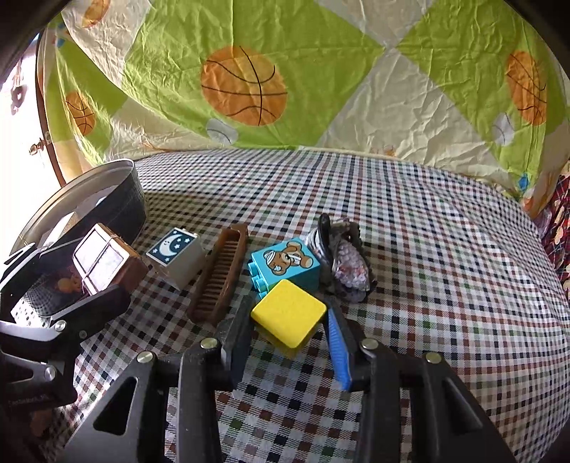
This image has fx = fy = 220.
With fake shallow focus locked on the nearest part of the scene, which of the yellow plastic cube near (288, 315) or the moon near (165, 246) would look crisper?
The yellow plastic cube.
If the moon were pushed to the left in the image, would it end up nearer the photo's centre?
No.
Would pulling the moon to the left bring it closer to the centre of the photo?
No.
